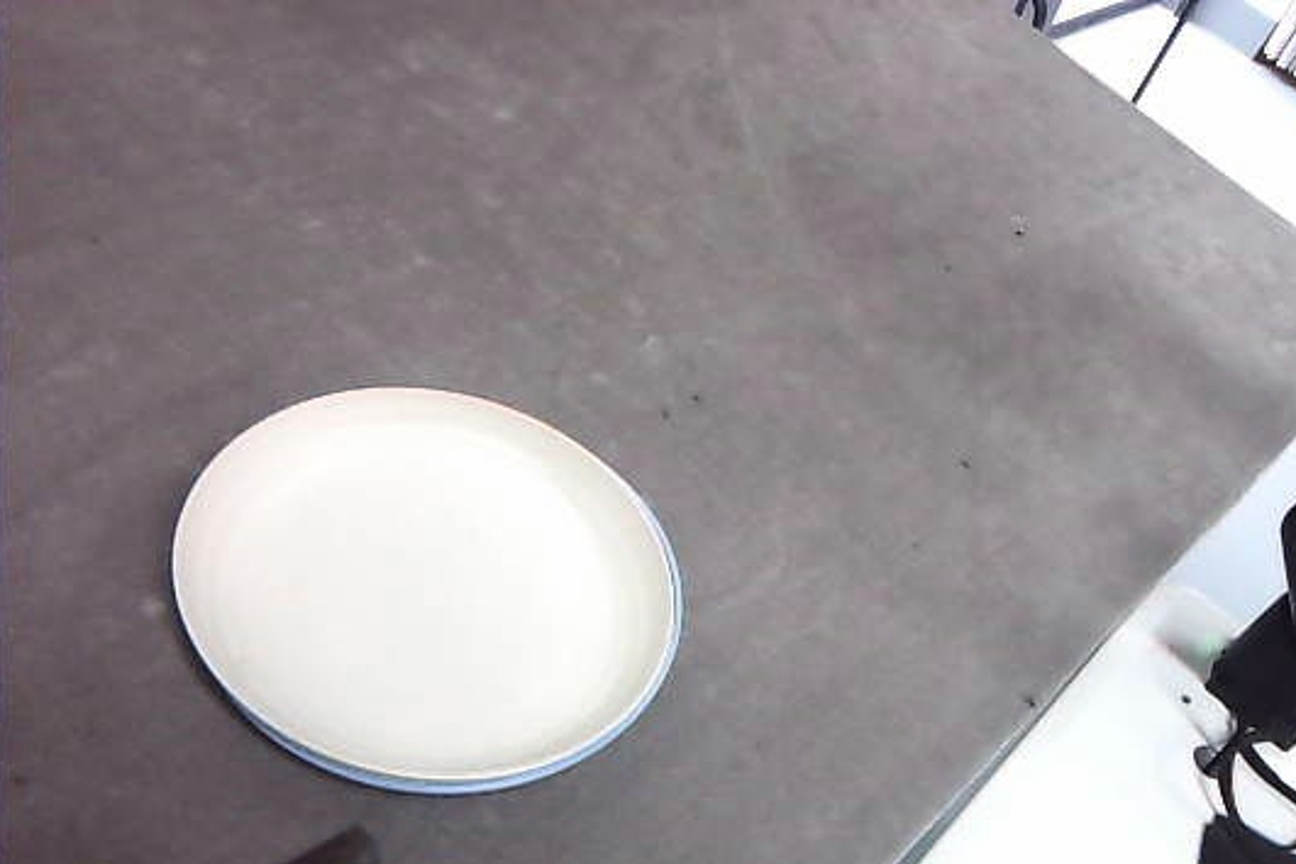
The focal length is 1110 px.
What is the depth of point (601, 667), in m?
0.498
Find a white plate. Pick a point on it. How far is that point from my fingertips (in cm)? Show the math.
Where the fingertips would meet: at (803, 853), depth ~ 12.3 cm
White plate: at (438, 599), depth ~ 49.4 cm
Forward = object depth - fingertip depth = 49.4 - 12.3 = 37.1 cm
Right of the fingertips ~ -16.0 cm
Down from the fingertips ~ -2.4 cm
Straight-line distance = sqrt(forward**2 + right**2 + down**2) = sqrt(37.1**2 + (-16.0)**2 + (-2.4)**2) = 40.5 cm
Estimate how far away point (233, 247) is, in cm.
58.1
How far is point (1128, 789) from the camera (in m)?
0.554
